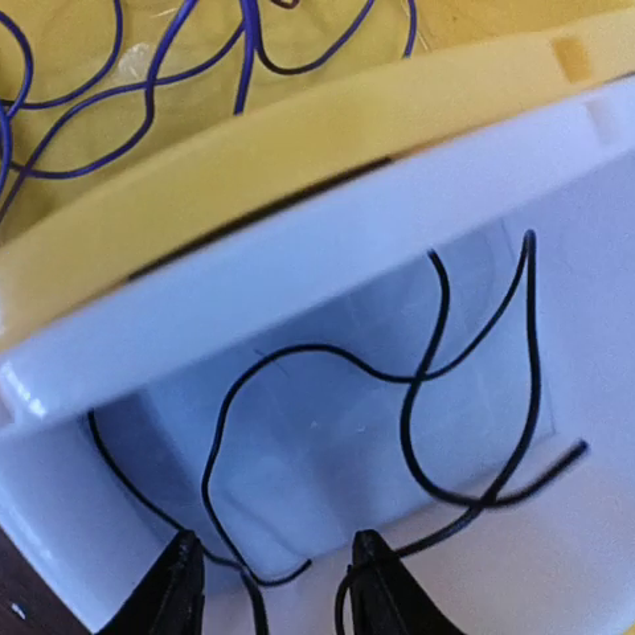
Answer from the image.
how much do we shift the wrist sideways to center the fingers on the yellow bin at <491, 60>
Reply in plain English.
Laterally, the yellow bin at <491, 60> lies away from the gripper tips by 1.0 inches right.
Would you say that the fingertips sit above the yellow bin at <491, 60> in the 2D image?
No.
